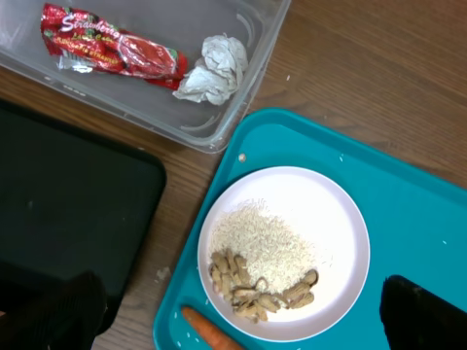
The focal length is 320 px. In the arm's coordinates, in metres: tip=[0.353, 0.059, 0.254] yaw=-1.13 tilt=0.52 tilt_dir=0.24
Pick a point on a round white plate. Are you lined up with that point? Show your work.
Round white plate: pixel (303, 197)
Where the gripper would land: (217, 219)
Gap right in the image ≈ 0.095 m
Gap up in the image ≈ 0.024 m
Image right, in the arm's axes = (cos(yaw), sin(yaw)) = (cos(-1.13), sin(-1.13)) = (0.427, -0.904)
Image up, in the arm's axes = (-sin(yaw), cos(yaw)) = (0.904, 0.427)
Move = gap right × image right + gap up × image up = 0.095 × (0.427, -0.904) + 0.024 × (0.904, 0.427) = (0.062, -0.076) m
Target = tip + move = (0.353, 0.059) + (0.062, -0.076) = (0.415, -0.017) m
Length of the move = √(0.062² + (-0.076)²) = 0.098 m
Lined up (within 0.02 m)? 0.098 ≥ 0.02, so no
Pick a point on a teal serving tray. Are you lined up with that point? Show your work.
Teal serving tray: pixel (449, 239)
Where the gripper would land: (217, 219)
Gap right in the image ≈ 0.278 m
Gap up in the image ≈ -0.025 m
Image right, in the arm's axes = (cos(yaw), sin(yaw)) = (cos(-1.13), sin(-1.13)) = (0.427, -0.904)
Image up, in the arm's axes = (-sin(yaw), cos(yaw)) = (0.904, 0.427)
Move = gap right × image right + gap up × image up = 0.278 × (0.427, -0.904) + (-0.025) × (0.904, 0.427) = (0.096, -0.262) m
Target = tip + move = (0.353, 0.059) + (0.096, -0.262) = (0.449, -0.203) m
Length of the move = √(0.096² + (-0.262)²) = 0.279 m
Lined up (within 0.02 m)? 0.279 ≥ 0.02, so no
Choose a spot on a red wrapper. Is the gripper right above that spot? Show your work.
Red wrapper: pixel (94, 47)
Where the gripper would land: (217, 219)
Gap right in the image ≈ -0.124 m
Gap up in the image ≈ 0.171 m
Image right, in the arm's axes = (cos(yaw), sin(yaw)) = (cos(-1.13), sin(-1.13)) = (0.427, -0.904)
Image up, in the arm's axes = (-sin(yaw), cos(yaw)) = (0.904, 0.427)
Move = gap right × image right + gap up × image up = -0.124 × (0.427, -0.904) + 0.171 × (0.904, 0.427) = (0.102, 0.185) m
Target = tip + move = (0.353, 0.059) + (0.102, 0.185) = (0.455, 0.244) m
Length of the move = √(0.102² + 0.185²) = 0.211 m
Lined up (within 0.02 m)? 0.211 ≥ 0.02, so no
